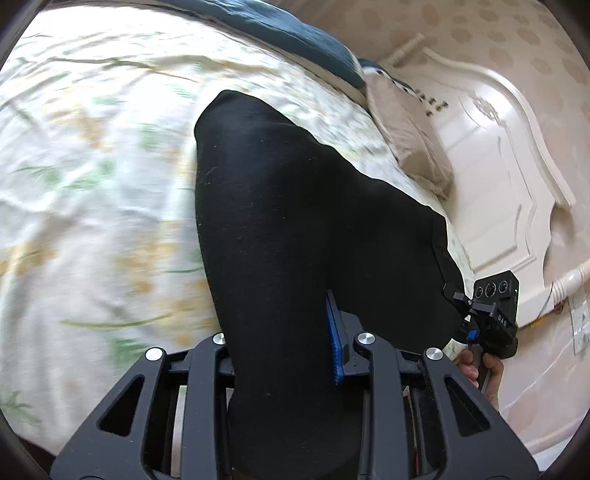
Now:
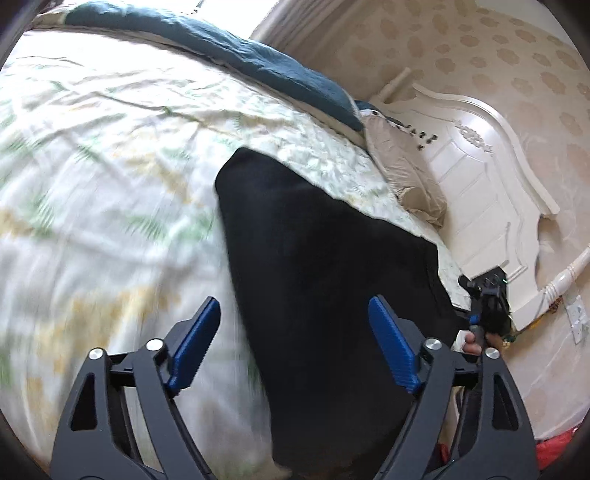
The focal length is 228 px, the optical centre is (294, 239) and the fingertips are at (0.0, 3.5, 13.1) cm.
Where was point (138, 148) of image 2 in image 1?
[68, 100]
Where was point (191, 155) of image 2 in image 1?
[122, 99]
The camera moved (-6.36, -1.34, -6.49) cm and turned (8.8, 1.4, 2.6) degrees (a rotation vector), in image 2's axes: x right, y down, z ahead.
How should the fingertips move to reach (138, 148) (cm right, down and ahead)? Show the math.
Same point in image 1: (68, 100)
Lens distortion: too large to triangulate
Estimated depth: about 17.3 cm
Right of the camera: about -15.5 cm
Down from the camera: about -9.0 cm
Offset = (right, down, depth) - fingertips = (-15.5, -9.0, 17.3) - (0.0, 3.5, 13.1) = (-15.5, -12.5, 4.2) cm
Is that point where the fingertips would close? no
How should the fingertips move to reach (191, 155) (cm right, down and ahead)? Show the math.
Same point in image 1: (122, 99)
Lens distortion: too large to triangulate
Estimated depth: about 22.2 cm
Right of the camera: about -11.4 cm
Down from the camera: about -9.3 cm
Offset = (right, down, depth) - fingertips = (-11.4, -9.3, 22.2) - (0.0, 3.5, 13.1) = (-11.4, -12.8, 9.1) cm
Is that point where the fingertips would close? no
